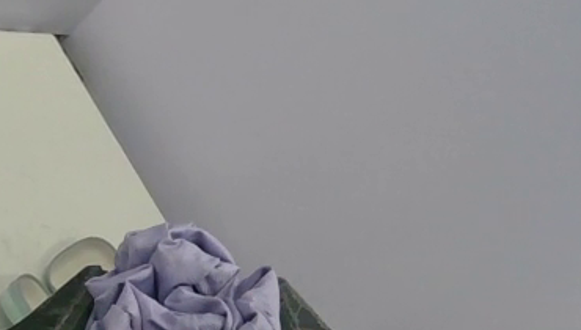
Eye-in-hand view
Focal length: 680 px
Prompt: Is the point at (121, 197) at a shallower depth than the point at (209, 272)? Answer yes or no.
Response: no

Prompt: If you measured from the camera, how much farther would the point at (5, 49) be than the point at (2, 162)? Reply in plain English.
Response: Roughly 10.1 centimeters.

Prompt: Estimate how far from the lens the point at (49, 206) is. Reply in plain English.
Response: 67.5 centimeters, roughly.

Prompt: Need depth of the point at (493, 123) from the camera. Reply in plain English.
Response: I'd say 70.9 centimeters.

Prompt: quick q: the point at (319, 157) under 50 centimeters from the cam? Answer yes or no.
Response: no

